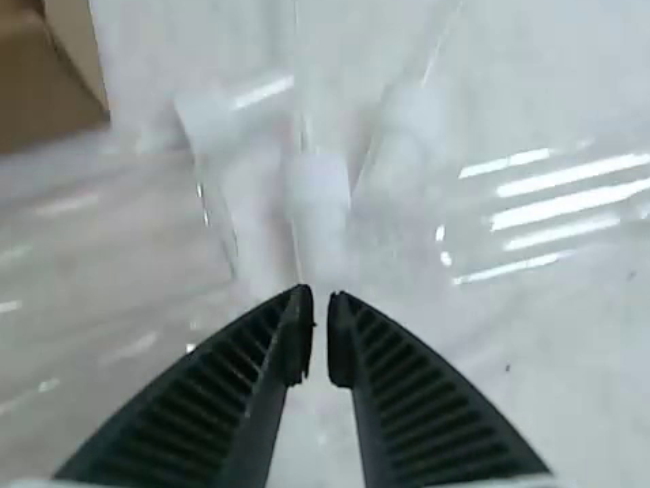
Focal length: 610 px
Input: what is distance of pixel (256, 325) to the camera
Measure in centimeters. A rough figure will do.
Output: About 13 cm
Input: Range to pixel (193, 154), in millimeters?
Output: About 222 mm
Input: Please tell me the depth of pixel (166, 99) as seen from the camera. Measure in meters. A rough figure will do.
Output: About 0.23 m
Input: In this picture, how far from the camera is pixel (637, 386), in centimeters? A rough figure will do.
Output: About 19 cm
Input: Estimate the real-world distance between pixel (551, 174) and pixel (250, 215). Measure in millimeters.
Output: About 107 mm
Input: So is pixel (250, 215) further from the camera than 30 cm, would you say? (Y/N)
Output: N
